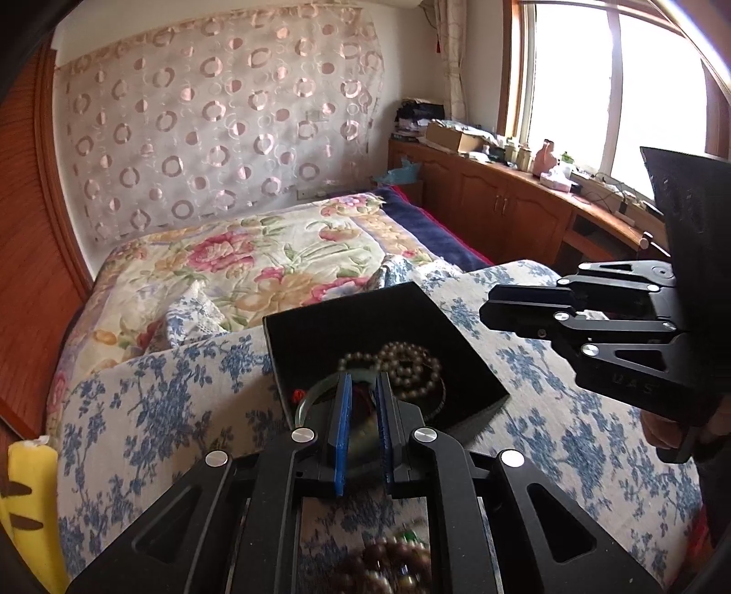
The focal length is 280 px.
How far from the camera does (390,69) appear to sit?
153.9cm

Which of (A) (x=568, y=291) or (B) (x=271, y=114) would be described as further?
(B) (x=271, y=114)

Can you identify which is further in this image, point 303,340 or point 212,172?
point 212,172

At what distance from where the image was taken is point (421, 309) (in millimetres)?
229

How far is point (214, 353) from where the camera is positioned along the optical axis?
238mm

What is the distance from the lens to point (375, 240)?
40.54 inches

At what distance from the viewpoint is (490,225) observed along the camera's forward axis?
1.424 meters

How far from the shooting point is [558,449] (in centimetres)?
17.3

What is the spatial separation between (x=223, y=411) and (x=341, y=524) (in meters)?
0.127

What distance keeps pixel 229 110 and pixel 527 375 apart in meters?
2.009

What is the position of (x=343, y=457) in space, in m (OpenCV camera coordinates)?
(-0.006, 0.043, 0.075)

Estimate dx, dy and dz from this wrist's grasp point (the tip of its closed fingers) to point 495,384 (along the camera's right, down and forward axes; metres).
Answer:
(0.084, 0.013, 0.033)

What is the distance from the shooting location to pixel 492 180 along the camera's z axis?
1300 mm

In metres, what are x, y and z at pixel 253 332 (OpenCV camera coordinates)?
(-0.111, 0.021, 0.263)

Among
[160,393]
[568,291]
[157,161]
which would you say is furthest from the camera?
[157,161]

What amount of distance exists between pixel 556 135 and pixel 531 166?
378mm

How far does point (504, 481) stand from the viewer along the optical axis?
0.057 m

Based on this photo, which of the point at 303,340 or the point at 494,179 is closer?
the point at 303,340

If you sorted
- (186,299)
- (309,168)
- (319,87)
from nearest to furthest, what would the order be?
(186,299) < (319,87) < (309,168)

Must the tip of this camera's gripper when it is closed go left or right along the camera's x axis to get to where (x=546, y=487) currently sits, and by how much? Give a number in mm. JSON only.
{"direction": "right", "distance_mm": 47}

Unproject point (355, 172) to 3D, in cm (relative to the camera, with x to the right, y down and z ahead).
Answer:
(-7.6, -105.5, 197.0)

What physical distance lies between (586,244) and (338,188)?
1.706 meters

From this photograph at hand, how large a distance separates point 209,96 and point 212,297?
147.9cm

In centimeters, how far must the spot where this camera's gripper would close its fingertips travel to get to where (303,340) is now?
9.6

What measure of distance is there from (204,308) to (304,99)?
163.4cm

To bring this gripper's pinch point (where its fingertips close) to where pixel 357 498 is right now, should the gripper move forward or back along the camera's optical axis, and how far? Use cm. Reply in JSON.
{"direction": "forward", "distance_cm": 2.5}

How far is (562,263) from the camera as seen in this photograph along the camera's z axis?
1.160 metres
